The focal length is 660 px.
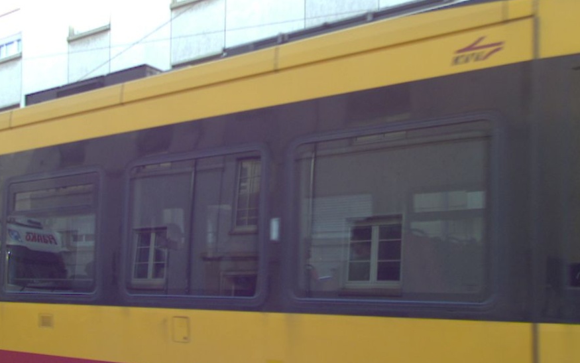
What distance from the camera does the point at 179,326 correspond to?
547cm

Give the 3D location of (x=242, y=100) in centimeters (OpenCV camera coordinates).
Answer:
(-40, -64, 553)

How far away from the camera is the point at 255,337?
512 centimetres

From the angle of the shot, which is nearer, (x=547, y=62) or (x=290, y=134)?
(x=547, y=62)

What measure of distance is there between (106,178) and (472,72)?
328 cm

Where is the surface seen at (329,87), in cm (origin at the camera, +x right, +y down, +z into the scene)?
(28, -67, 521)

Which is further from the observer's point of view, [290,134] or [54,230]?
[54,230]

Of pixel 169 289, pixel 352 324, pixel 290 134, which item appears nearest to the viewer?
pixel 352 324

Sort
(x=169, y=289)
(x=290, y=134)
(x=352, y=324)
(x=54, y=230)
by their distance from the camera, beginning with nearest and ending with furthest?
(x=352, y=324) → (x=290, y=134) → (x=169, y=289) → (x=54, y=230)

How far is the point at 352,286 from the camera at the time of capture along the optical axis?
4.82m

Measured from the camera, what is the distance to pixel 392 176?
4853 millimetres

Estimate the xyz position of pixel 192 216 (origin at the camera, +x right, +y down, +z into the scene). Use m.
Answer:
(-0.84, 0.29, 5.66)

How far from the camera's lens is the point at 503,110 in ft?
15.1

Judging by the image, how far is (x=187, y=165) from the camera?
18.7ft

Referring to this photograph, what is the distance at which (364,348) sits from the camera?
470cm

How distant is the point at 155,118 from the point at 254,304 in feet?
6.35

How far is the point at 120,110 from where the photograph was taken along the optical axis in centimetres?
617

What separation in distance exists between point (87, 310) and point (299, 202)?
289cm

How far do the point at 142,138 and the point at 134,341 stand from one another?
1.81 metres

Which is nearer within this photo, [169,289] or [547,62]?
[547,62]

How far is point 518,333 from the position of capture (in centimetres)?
428

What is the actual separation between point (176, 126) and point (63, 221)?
1.54 meters

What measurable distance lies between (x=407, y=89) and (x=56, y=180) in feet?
11.5
